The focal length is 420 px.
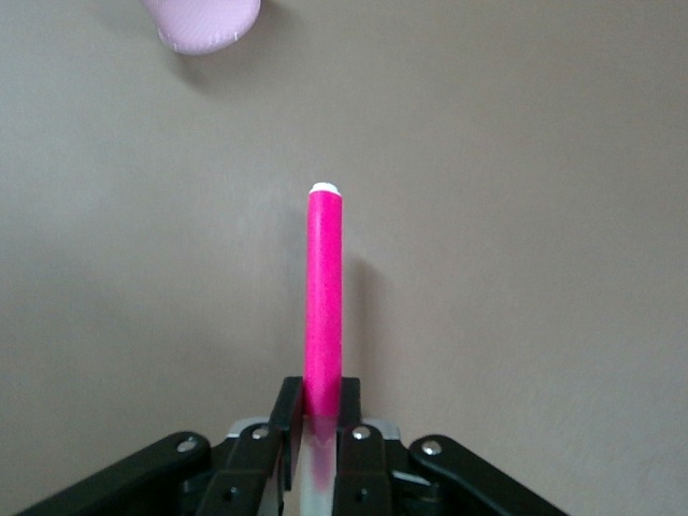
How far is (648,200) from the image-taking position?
211mm

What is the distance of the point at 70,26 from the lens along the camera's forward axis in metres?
0.337

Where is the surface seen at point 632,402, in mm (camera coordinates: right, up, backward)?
(125, -61, -181)

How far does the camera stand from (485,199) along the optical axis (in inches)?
8.88

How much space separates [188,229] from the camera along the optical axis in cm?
25.0

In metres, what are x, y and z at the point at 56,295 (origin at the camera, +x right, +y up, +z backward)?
(-0.175, -0.020, -0.249)

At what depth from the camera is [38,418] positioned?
0.733ft

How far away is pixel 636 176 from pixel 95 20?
1.324 ft

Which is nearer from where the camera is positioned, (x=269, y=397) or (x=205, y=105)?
(x=269, y=397)

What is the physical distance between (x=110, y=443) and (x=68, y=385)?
0.142 feet

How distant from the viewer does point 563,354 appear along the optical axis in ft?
0.631

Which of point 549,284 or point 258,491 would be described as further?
point 549,284

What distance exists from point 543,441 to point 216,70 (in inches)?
11.79

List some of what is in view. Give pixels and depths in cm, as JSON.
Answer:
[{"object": "pink cup", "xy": [201, 22], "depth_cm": 27.6}, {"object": "pink marker", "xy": [324, 301], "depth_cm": 16.1}]

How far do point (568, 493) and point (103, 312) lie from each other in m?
0.252

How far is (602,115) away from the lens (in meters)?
0.231

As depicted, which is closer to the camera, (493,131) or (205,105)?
(493,131)

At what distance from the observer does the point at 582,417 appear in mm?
182
